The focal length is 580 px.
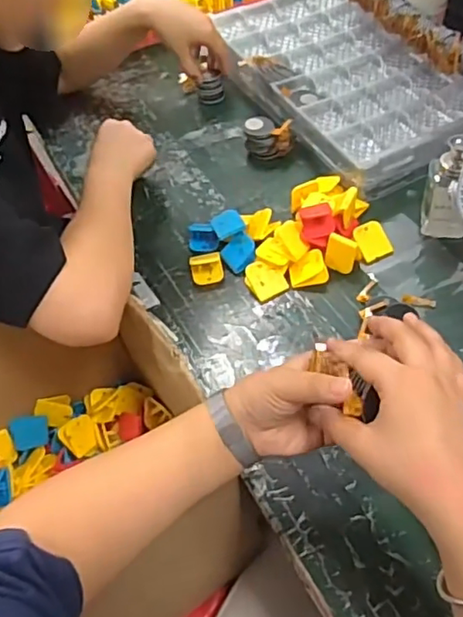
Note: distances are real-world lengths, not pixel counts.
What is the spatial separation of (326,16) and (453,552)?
88.0cm

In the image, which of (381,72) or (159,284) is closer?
(159,284)

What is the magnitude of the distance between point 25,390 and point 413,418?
20.08 inches

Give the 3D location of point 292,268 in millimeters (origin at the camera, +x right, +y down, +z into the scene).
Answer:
(73, -45, 657)

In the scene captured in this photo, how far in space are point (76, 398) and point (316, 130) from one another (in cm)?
46.8

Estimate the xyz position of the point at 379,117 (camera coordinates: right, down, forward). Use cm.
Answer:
(20.2, -25.5, 76.1)

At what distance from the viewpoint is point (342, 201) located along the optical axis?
65.8cm

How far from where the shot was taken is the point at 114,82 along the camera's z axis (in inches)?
38.77

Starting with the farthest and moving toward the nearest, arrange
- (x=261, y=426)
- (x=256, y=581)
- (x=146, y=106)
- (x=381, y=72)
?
1. (x=146, y=106)
2. (x=381, y=72)
3. (x=256, y=581)
4. (x=261, y=426)

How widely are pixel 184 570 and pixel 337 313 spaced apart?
1.166ft

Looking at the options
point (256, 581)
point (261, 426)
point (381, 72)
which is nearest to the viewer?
point (261, 426)

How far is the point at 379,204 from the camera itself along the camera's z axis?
2.432 feet

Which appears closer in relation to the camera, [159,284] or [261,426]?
[261,426]

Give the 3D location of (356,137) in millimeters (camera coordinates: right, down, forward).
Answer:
(168, -225, 749)

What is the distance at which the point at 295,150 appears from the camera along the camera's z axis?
2.657 ft

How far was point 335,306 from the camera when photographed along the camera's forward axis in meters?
0.629

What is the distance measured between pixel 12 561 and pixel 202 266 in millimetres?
389

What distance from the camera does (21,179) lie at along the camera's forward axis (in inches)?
31.63

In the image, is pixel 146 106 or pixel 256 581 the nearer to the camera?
pixel 256 581

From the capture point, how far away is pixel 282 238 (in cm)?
66.1

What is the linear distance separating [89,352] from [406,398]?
1.509 feet

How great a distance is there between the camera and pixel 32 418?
2.398ft

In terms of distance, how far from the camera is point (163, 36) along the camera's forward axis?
0.841 meters
